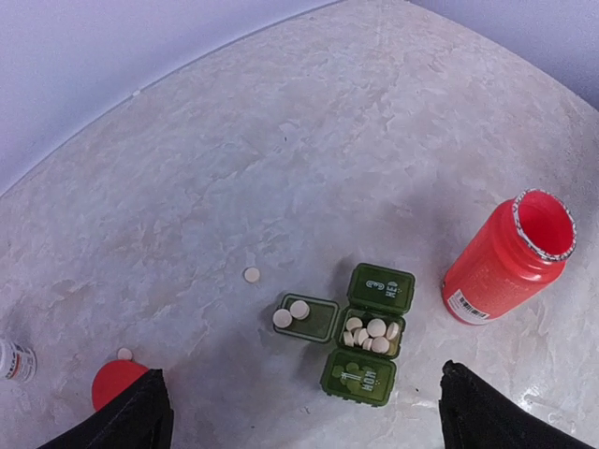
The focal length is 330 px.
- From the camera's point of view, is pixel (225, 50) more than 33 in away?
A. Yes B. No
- B
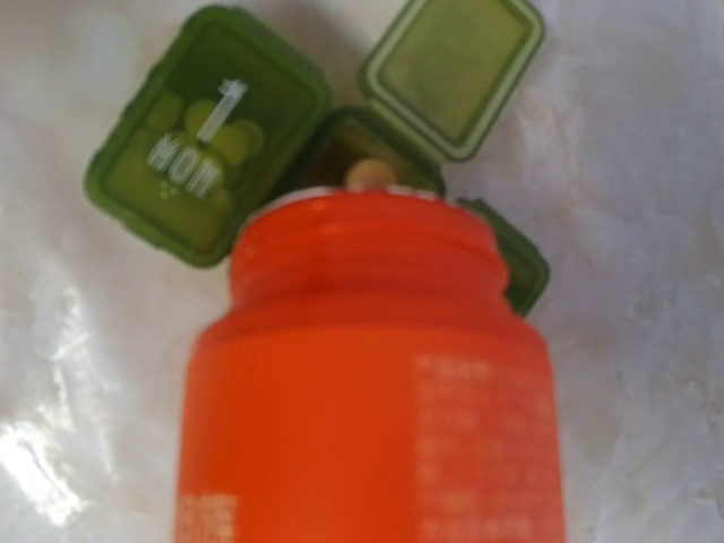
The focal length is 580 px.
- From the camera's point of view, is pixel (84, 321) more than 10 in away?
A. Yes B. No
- B
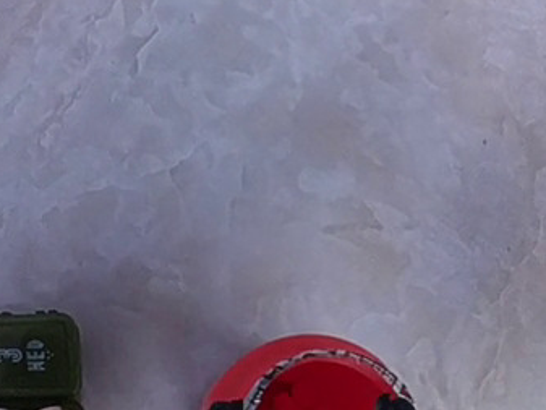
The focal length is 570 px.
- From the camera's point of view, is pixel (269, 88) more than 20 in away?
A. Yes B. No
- B
